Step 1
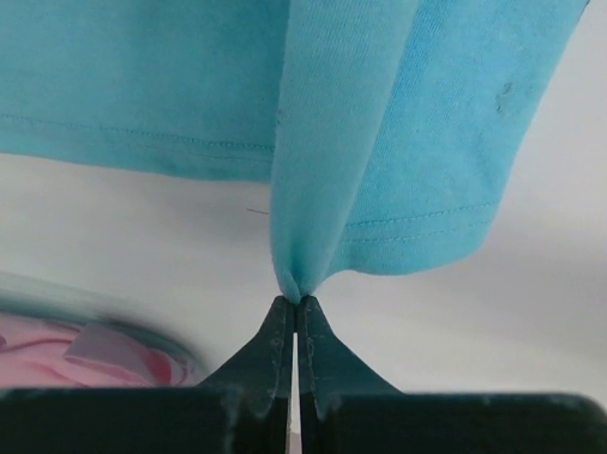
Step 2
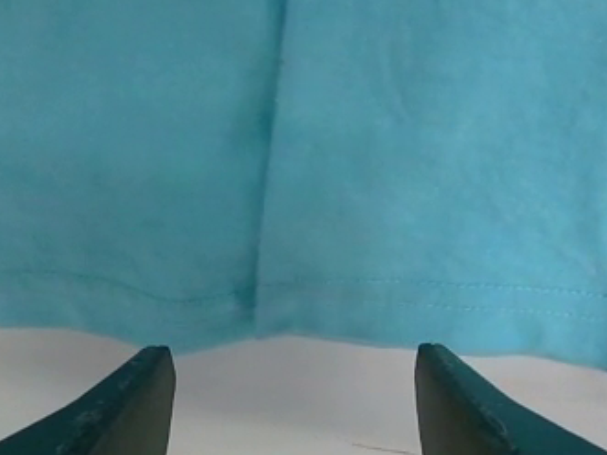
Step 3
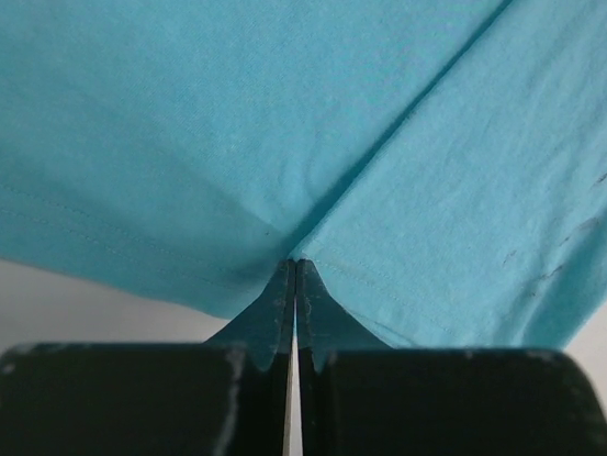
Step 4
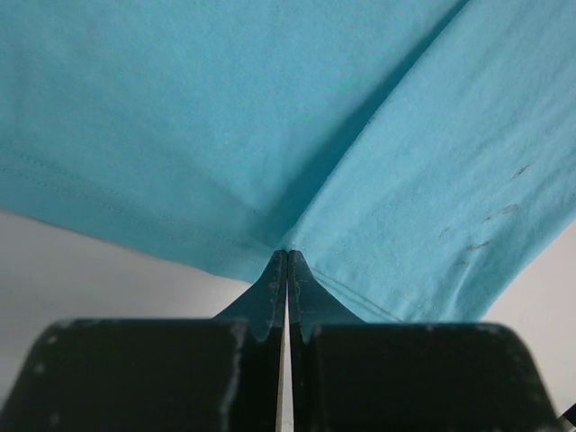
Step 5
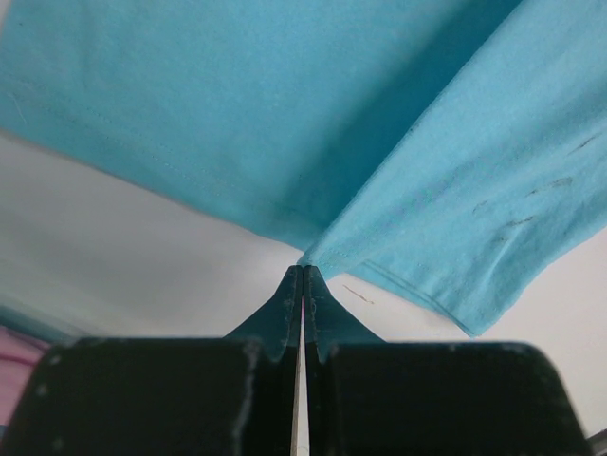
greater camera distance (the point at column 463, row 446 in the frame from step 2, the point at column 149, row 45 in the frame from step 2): the point at column 149, row 45 in the frame from step 2
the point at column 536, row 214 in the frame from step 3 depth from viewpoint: 18.0 centimetres
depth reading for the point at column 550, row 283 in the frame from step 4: 23.6 centimetres
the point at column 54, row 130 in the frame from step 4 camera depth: 12.6 centimetres
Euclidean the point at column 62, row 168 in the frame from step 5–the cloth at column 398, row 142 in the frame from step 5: 14.7 centimetres
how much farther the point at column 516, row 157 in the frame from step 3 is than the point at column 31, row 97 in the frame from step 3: 5.3 centimetres
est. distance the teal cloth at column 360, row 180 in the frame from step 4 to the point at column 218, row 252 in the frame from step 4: 7.5 centimetres
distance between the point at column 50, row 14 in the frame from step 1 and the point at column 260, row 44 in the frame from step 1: 6.7 centimetres
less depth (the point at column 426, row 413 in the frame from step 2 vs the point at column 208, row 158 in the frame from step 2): the point at column 426, row 413 in the frame from step 2
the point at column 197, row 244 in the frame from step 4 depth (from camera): 15.9 centimetres
